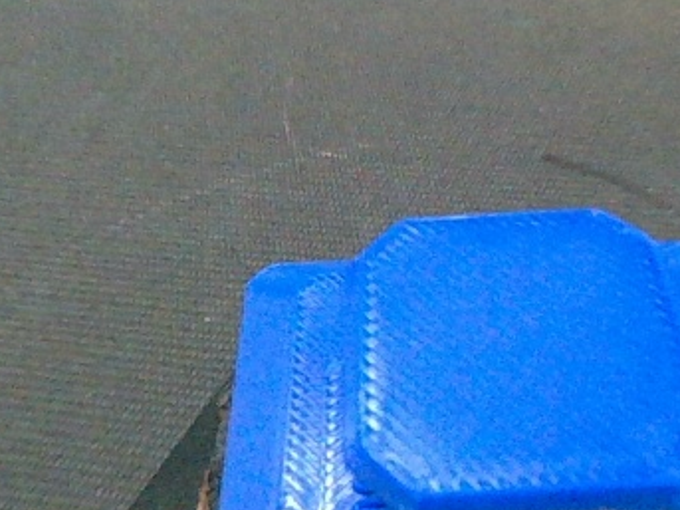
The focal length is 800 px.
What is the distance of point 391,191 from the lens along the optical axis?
0.748ft

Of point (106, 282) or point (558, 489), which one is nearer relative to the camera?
point (558, 489)

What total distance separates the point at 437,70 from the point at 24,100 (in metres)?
0.137

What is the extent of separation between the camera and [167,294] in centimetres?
21.3

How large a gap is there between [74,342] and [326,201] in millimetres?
75

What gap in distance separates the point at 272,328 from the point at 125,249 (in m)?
0.155

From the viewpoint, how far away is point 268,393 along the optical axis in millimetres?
75

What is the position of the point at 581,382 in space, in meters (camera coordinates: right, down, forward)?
(0.018, 0.010, 0.060)

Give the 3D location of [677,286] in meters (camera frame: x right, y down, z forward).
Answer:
(0.029, 0.003, 0.067)

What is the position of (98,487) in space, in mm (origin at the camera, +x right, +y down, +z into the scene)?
(-52, 50, 181)

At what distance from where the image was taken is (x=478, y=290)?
6.7 cm

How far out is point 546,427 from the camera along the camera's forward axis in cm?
5.8

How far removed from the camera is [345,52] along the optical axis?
27.3cm

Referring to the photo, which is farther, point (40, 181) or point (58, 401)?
point (40, 181)

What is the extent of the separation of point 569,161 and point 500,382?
179mm

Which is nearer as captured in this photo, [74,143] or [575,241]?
[575,241]

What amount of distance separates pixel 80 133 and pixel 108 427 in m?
0.107

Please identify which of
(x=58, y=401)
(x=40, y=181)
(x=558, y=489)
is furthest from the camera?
(x=40, y=181)

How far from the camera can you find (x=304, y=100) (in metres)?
0.258

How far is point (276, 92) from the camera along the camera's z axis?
26.2 cm

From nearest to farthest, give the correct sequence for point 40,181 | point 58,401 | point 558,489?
1. point 558,489
2. point 58,401
3. point 40,181

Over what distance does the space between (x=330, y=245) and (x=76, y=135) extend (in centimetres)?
9.6

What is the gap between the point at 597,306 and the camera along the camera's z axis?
6.5cm
